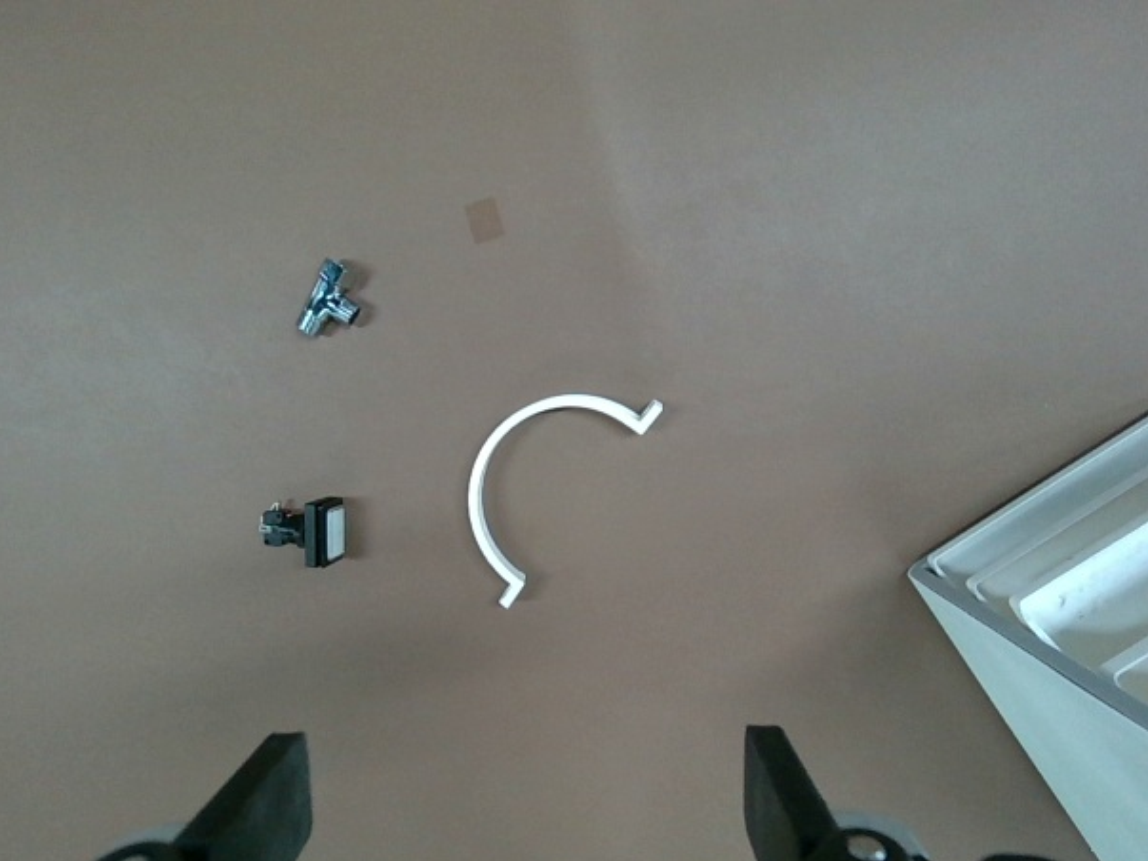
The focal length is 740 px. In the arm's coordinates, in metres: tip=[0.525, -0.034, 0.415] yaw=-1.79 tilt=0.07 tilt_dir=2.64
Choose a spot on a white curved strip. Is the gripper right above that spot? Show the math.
White curved strip: at (568, 400)
Where the gripper would land: (574, 461)
Gap right in the picture ≈ -0.004 m
Gap up in the picture ≈ 0.048 m
Picture right, in the arm's axes = (cos(yaw), sin(yaw)) = (cos(-1.79), sin(-1.79)) = (-0.217, -0.976)
Picture up, in the arm's axes = (-sin(yaw), cos(yaw)) = (0.976, -0.217)
Move = gap right × picture right + gap up × picture up = -0.004 × (-0.217, -0.976) + 0.048 × (0.976, -0.217) = (0.048, -0.007) m
New position = tip + move = (0.525, -0.034) + (0.048, -0.007) = (0.573, -0.041) m
Length of the move = √(0.048² + (-0.007)²) = 0.049 m
Lined up (within 0.02 m)? 0.049 ≥ 0.02, so no
